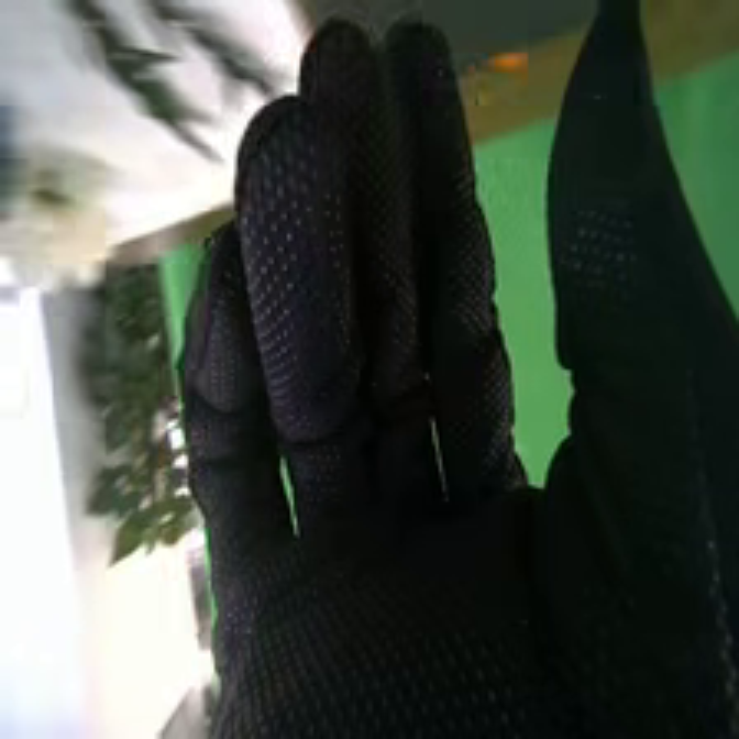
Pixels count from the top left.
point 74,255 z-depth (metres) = 0.260
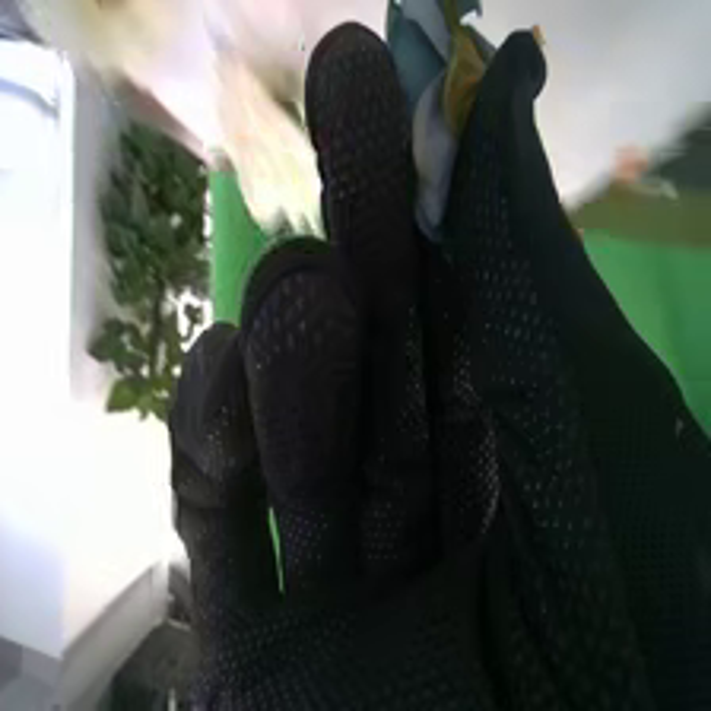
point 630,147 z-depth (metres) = 0.193
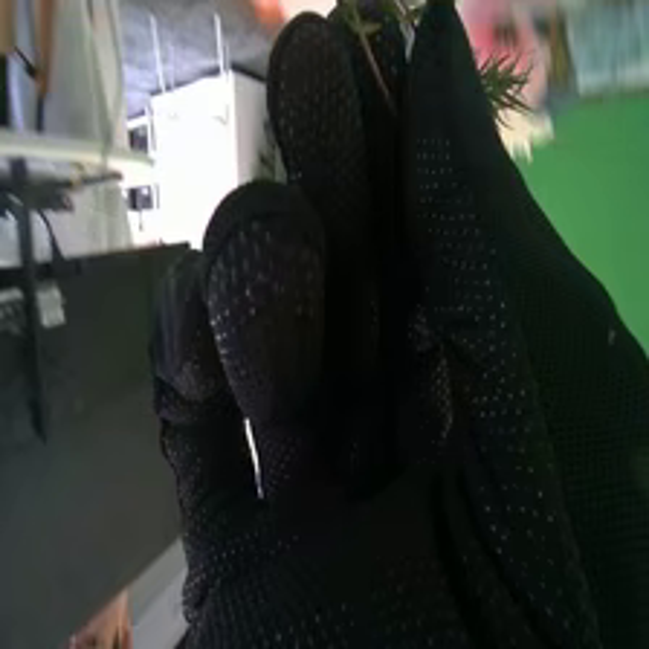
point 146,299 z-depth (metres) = 0.644
